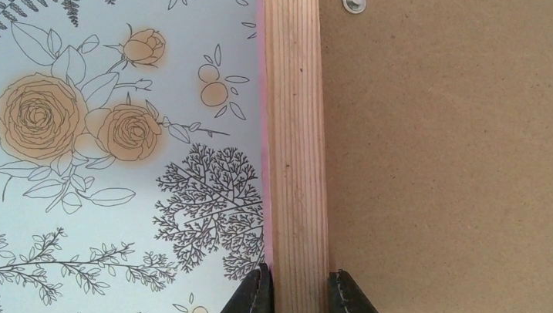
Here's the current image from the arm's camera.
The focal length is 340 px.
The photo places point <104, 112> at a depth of 15.8 centimeters.
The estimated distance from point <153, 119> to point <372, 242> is 11.8 centimeters.
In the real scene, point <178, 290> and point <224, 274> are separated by 2.3 centimeters, point to point.
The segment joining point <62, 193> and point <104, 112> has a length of 4.2 centimeters.
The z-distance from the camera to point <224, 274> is 15.5 centimeters.
